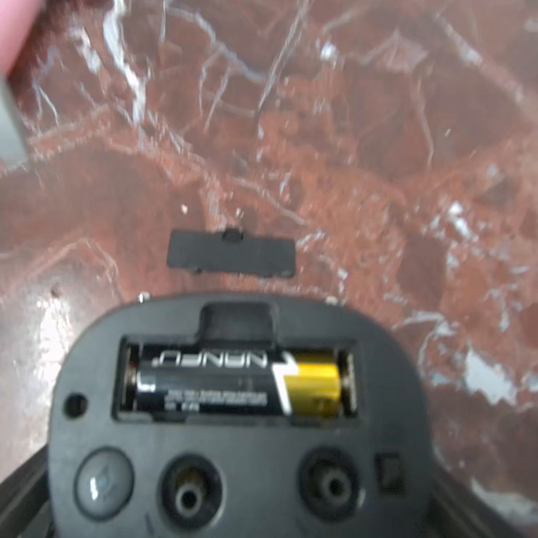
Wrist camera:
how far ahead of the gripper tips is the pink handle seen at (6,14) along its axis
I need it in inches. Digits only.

5.6

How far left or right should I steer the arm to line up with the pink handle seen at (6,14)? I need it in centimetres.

left by 12.3

